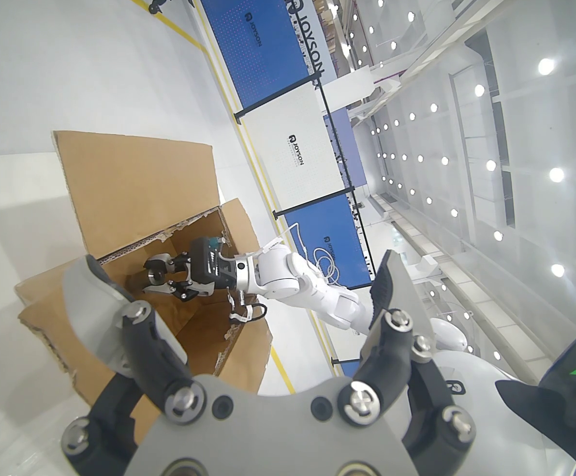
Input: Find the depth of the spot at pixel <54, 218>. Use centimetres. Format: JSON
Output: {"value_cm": 31}
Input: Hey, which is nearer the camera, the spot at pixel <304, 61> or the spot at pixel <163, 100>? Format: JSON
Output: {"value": "spot at pixel <163, 100>"}
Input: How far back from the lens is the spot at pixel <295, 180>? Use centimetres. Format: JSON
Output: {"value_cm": 308}
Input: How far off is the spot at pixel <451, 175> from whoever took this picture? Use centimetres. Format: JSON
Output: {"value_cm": 610}
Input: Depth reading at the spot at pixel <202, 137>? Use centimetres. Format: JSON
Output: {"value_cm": 207}
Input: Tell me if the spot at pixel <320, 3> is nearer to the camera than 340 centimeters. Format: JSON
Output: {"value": false}
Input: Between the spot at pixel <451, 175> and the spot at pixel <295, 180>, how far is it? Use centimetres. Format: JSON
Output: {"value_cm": 519}
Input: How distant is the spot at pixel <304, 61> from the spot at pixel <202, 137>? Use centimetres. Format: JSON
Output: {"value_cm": 156}
